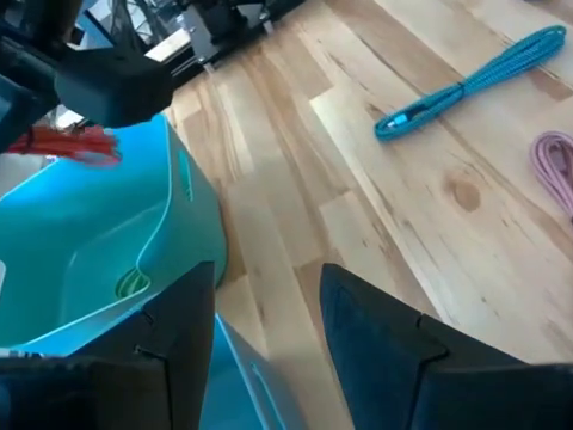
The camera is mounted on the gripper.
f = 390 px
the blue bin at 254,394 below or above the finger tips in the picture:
below
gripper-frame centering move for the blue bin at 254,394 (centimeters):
0.3 left; 8.9 down
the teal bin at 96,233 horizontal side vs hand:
left
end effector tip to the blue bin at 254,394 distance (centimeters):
10.3
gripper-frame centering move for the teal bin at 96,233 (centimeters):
20.1 left; 13.6 down
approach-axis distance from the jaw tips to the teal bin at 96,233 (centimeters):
37.3
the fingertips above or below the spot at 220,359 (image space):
above
